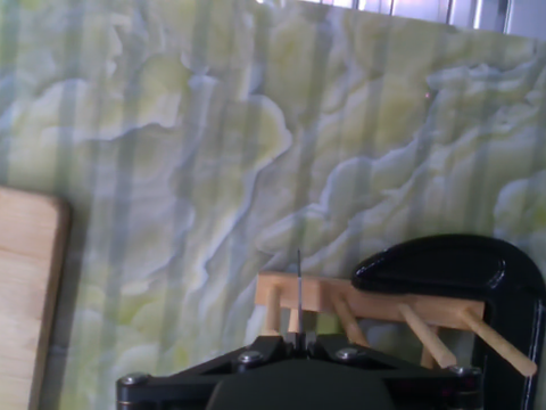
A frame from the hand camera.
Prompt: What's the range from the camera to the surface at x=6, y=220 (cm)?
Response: 33.9

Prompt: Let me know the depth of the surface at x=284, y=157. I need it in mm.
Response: 349

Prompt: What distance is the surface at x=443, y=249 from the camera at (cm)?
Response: 34.0

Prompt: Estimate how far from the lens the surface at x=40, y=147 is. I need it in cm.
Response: 35.1

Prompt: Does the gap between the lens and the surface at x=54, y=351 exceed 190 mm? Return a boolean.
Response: True

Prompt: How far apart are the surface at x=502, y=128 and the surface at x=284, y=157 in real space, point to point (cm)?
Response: 15.1

